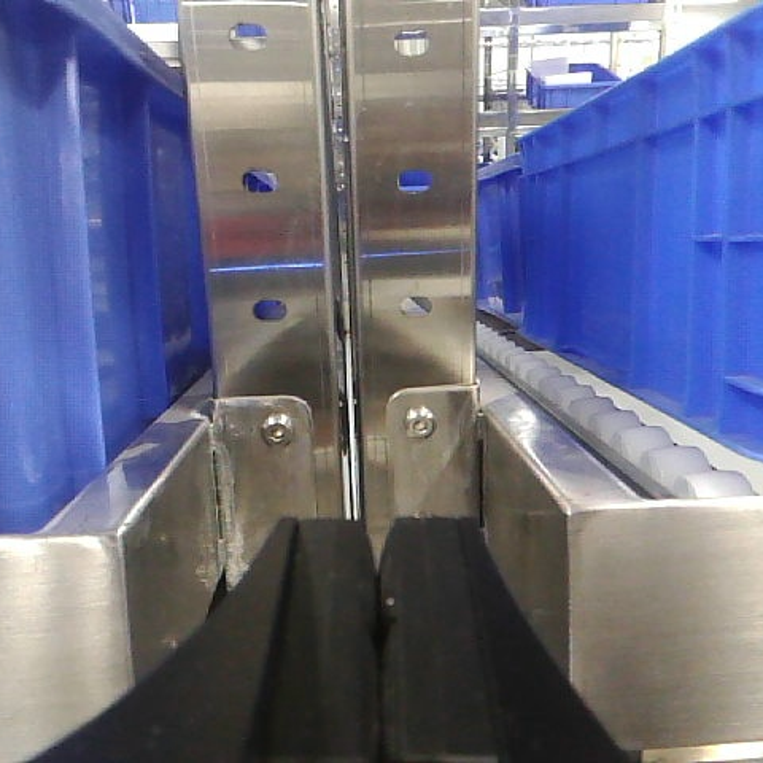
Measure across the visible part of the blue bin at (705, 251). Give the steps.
Actual size ≈ 15.0 cm
Edge pixels: (705, 37), (705, 431)
Size in pixels = 431 − 37 = 394 px
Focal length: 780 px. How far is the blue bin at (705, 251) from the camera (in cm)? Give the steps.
Distance = focal length × actual size ÷ size in pixels = 780 × 15.0 ÷ 394 = 29.7 cm
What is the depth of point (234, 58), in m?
0.27
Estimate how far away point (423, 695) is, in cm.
6.9
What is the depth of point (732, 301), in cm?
28.4
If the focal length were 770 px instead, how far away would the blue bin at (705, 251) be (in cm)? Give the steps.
Distance = focal length × actual size ÷ size in pixels = 770 × 15.0 ÷ 394 = 29.3 cm
